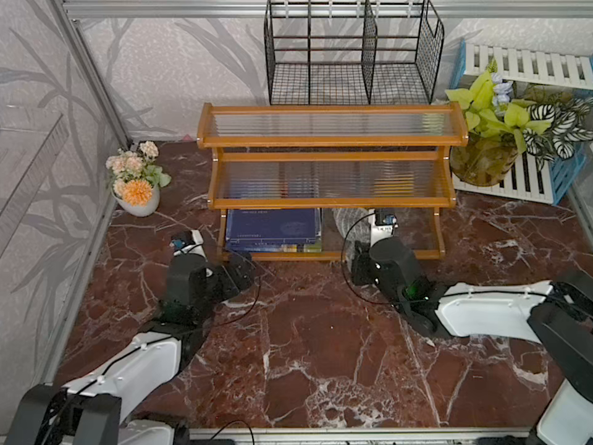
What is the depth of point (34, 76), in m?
0.900
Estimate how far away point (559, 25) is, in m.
1.021
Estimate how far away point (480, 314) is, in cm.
59.4
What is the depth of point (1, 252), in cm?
64.4
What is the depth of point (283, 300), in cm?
94.3
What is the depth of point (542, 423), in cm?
63.7
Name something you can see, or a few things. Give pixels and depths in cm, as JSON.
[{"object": "black wire rack", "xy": [319, 50], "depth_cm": 106.3}, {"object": "flower pot with orange flowers", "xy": [136, 183], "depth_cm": 99.3}, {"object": "white slatted crate blue frame", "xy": [529, 73], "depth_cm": 98.7}, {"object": "green potted plant", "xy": [497, 128], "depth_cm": 92.8}, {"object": "variegated dark leaf plant", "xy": [564, 112], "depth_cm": 91.3}]
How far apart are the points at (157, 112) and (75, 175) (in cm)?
26.0
